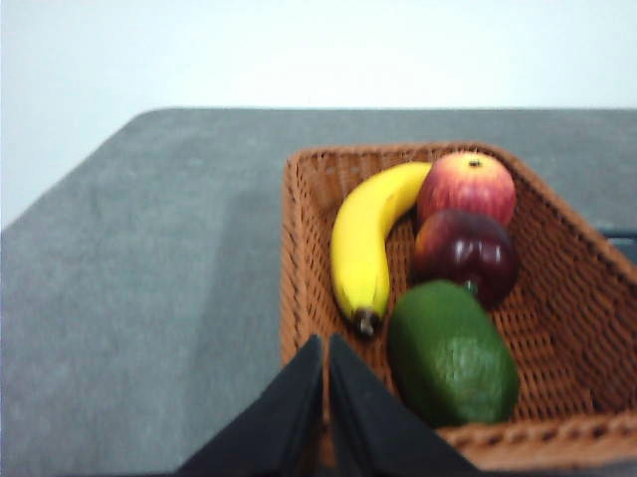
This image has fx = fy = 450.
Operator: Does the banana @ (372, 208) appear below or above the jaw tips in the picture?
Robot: The banana @ (372, 208) appears above the jaw tips in the picture.
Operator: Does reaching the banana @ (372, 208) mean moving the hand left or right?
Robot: Right, no doubt.
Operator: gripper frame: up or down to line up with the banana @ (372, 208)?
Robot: Move down.
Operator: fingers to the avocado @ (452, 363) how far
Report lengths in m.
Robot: Something like 0.103 m.
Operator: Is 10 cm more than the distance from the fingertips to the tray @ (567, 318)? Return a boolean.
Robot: False
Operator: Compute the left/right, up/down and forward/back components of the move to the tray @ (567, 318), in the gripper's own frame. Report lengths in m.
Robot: The gripper should go 0.143 m right, 0.068 m down and 0.132 m forward.
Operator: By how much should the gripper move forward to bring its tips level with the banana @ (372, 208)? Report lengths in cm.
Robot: Looks like 21.0 cm.
